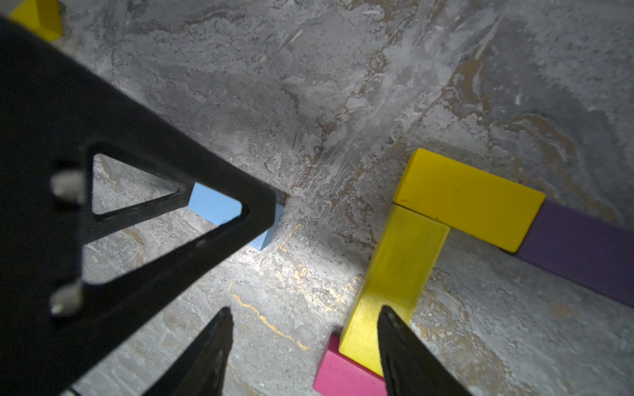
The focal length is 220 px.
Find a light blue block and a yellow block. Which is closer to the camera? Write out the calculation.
Light blue block: pixel (216, 207), depth ≈ 14.7 cm
Yellow block: pixel (412, 238), depth ≈ 12.1 cm
Compare the depths: 12.1 < 14.7
Answer: yellow block
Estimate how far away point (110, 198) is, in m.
0.187
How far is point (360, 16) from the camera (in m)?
0.138
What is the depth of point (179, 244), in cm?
17.4
